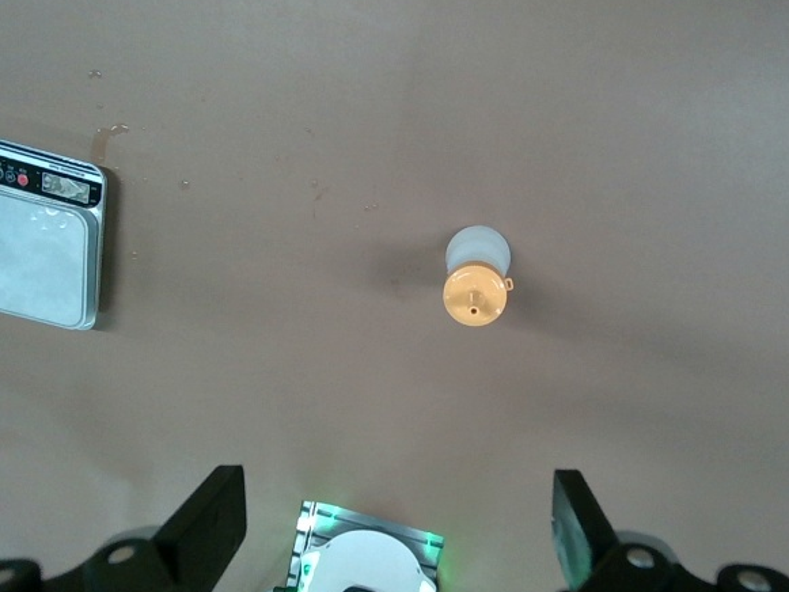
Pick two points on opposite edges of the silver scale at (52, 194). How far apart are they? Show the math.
True size ≈ 19.6 cm
Opposite edges: (53, 154), (53, 323)
Apparent size = 323 - 154 = 169 px
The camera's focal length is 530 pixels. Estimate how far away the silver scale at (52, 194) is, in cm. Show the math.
Distance = focal length · true size / apparent size = 530 · 19.6 / 169 = 61.5 cm
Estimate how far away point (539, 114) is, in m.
0.54
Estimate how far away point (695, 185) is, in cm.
54.6
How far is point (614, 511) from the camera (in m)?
0.66
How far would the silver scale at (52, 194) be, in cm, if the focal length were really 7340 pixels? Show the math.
Distance = focal length · true size / apparent size = 7340 · 19.6 / 169 = 851.3 cm
